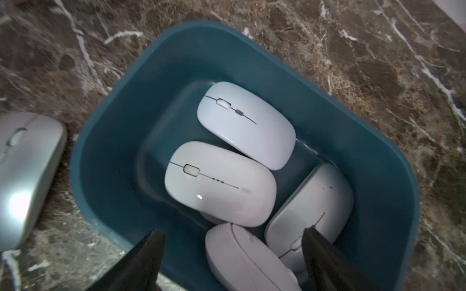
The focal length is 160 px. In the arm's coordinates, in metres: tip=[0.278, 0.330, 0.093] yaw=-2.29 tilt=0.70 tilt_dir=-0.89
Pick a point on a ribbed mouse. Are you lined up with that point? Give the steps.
Ribbed mouse: pixel (241, 259)
Going straight down, the gripper lands at: (224, 223)
Gap right in the picture ≈ 0.010 m
Gap up in the picture ≈ -0.019 m
Picture right, in the arm's axes = (cos(yaw), sin(yaw)) = (cos(-2.29), sin(-2.29)) = (-0.659, -0.752)
Picture up, in the arm's axes = (-sin(yaw), cos(yaw)) = (0.752, -0.659)
Move = gap right × picture right + gap up × picture up = 0.010 × (-0.659, -0.752) + (-0.019) × (0.752, -0.659) = (-0.021, 0.005) m
New position = tip + move = (0.278, 0.330) + (-0.021, 0.005) = (0.257, 0.335) m
Length of the move = √((-0.021)² + 0.005²) = 0.022 m
Lined up (within 0.02 m)? 0.022 ≥ 0.02, so no
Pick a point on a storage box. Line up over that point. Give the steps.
Storage box: pixel (120, 151)
Going straight down, the gripper lands at: (224, 223)
Gap right in the picture ≈ -0.089 m
Gap up in the picture ≈ 0.055 m
Picture right, in the arm's axes = (cos(yaw), sin(yaw)) = (cos(-2.29), sin(-2.29)) = (-0.659, -0.752)
Picture up, in the arm's axes = (-sin(yaw), cos(yaw)) = (0.752, -0.659)
Move = gap right × picture right + gap up × picture up = -0.089 × (-0.659, -0.752) + 0.055 × (0.752, -0.659) = (0.100, 0.031) m
New position = tip + move = (0.278, 0.330) + (0.100, 0.031) = (0.378, 0.361) m
Length of the move = √(0.100² + 0.031²) = 0.105 m
Lined up already (within 0.02 m)? 0.105 ≥ 0.02, so no
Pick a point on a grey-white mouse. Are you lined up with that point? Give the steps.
Grey-white mouse: pixel (313, 206)
Going straight down, the gripper lands at: (224, 223)
Gap right in the picture ≈ 0.086 m
Gap up in the picture ≈ 0.011 m
Picture right, in the arm's axes = (cos(yaw), sin(yaw)) = (cos(-2.29), sin(-2.29)) = (-0.659, -0.752)
Picture up, in the arm's axes = (-sin(yaw), cos(yaw)) = (0.752, -0.659)
Move = gap right × picture right + gap up × picture up = 0.086 × (-0.659, -0.752) + 0.011 × (0.752, -0.659) = (-0.048, -0.072) m
New position = tip + move = (0.278, 0.330) + (-0.048, -0.072) = (0.230, 0.258) m
Length of the move = √((-0.048)² + (-0.072)²) = 0.087 m
Lined up (within 0.02 m)? 0.087 ≥ 0.02, so no
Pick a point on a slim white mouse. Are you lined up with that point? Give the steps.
Slim white mouse: pixel (245, 123)
Going straight down, the gripper lands at: (224, 223)
Gap right in the picture ≈ 0.020 m
Gap up in the picture ≈ 0.085 m
Picture right, in the arm's axes = (cos(yaw), sin(yaw)) = (cos(-2.29), sin(-2.29)) = (-0.659, -0.752)
Picture up, in the arm's axes = (-sin(yaw), cos(yaw)) = (0.752, -0.659)
Move = gap right × picture right + gap up × picture up = 0.020 × (-0.659, -0.752) + 0.085 × (0.752, -0.659) = (0.051, -0.071) m
New position = tip + move = (0.278, 0.330) + (0.051, -0.071) = (0.329, 0.259) m
Length of the move = √(0.051² + (-0.071)²) = 0.087 m
Lined up (within 0.02 m)? 0.087 ≥ 0.02, so no
